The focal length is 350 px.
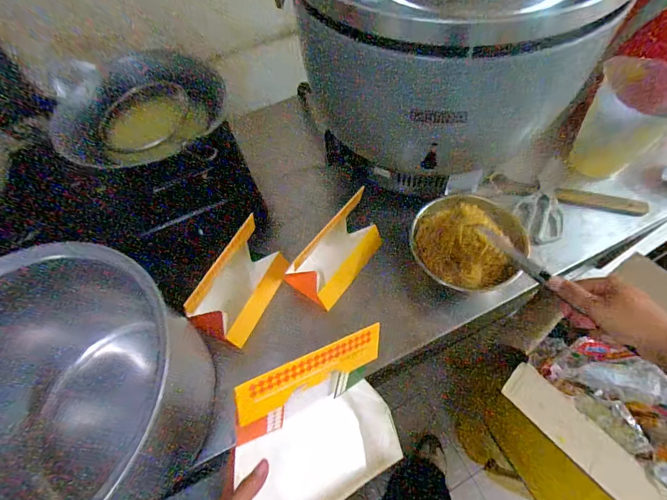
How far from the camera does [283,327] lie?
0.659 m

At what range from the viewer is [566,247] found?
0.664 meters

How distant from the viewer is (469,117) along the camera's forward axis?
636 mm

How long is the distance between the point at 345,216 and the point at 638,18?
1.971ft

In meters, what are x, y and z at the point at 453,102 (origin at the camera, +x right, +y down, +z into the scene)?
(0.218, -0.268, 0.627)

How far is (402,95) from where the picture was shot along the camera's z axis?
0.622m

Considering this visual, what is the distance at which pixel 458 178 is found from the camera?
2.219ft

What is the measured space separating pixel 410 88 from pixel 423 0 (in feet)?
0.418

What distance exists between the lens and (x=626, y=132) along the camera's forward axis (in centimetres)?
64.2

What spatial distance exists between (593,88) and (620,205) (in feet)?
0.750

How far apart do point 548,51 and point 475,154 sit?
0.197m

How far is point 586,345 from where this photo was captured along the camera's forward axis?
2.267 feet

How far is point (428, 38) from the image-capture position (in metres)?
0.578

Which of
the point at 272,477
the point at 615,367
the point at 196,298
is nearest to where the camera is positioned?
the point at 272,477

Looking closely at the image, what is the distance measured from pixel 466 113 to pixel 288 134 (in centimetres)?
35.3

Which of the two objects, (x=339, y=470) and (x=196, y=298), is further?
(x=196, y=298)

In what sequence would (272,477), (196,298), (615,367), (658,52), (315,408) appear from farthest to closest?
(615,367)
(658,52)
(196,298)
(315,408)
(272,477)

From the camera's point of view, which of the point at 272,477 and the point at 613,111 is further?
the point at 613,111

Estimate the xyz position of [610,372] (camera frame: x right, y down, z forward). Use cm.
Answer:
(53.2, 23.6, 66.7)

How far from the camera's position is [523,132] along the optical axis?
25.79 inches

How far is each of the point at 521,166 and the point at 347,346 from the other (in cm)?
53.8

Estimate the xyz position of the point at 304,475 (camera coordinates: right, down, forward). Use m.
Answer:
(-0.036, 0.274, 0.430)
